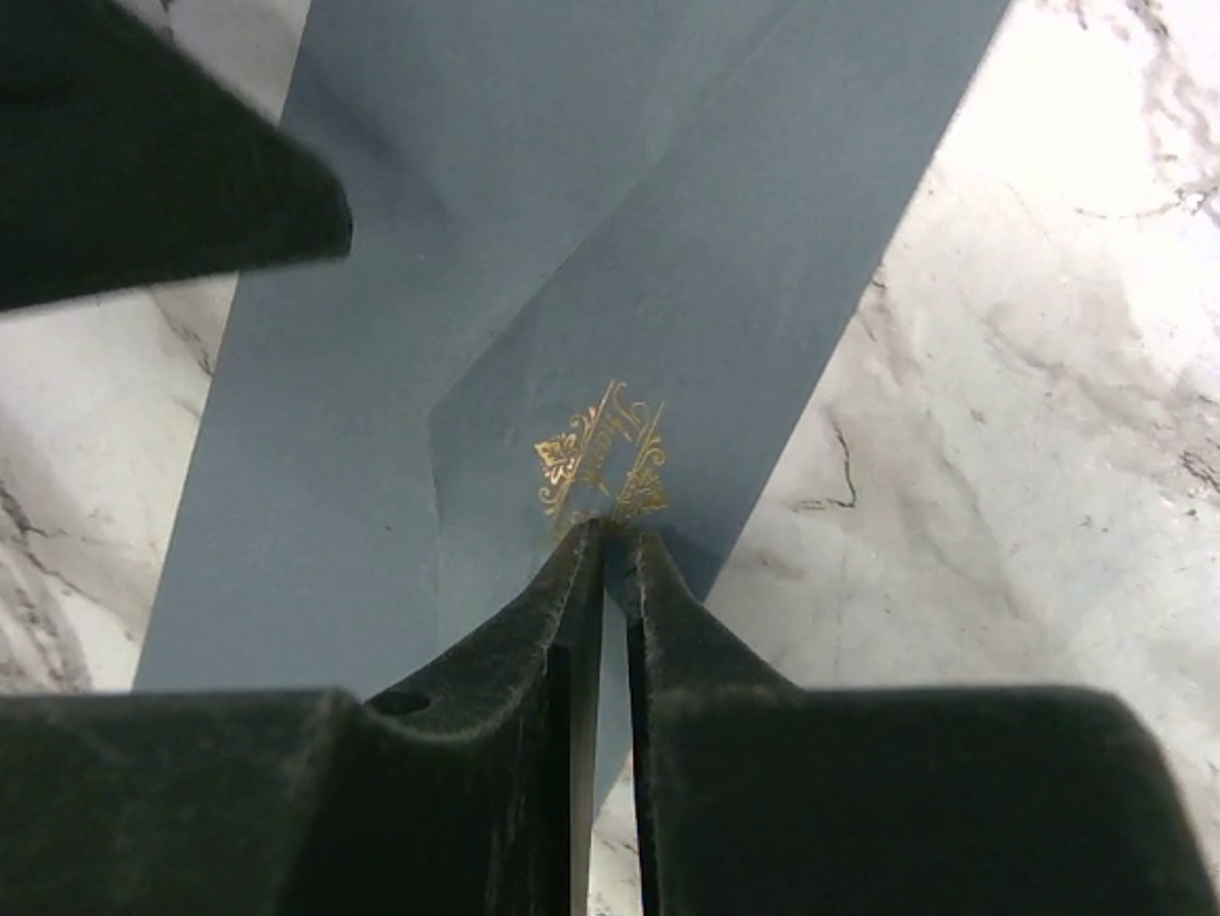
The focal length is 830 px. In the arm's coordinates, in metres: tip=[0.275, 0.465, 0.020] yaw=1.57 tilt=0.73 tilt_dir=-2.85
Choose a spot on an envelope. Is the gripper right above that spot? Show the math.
Envelope: pixel (629, 156)
Going straight down, the gripper lands at: (623, 539)
Gap right in the image ~ 0.003 m
Gap up in the image ~ 0.068 m
Image right, in the arm's axes = (cos(yaw), sin(yaw)) = (cos(1.57), sin(1.57)) = (0.001, 1.000)
Image up, in the arm's axes = (-sin(yaw), cos(yaw)) = (-1.000, 0.001)
Move = gap right * image right + gap up * image up = 0.003 * (0.001, 1.000) + 0.068 * (-1.000, 0.001) = (-0.068, 0.003) m
Target = tip + move = (0.275, 0.465) + (-0.068, 0.003) = (0.207, 0.468) m
Distance to move = sqrt((-0.068)**2 + 0.003**2) = 0.068 m
Lined up (within 0.02 m)? 0.068 >= 0.02, so no
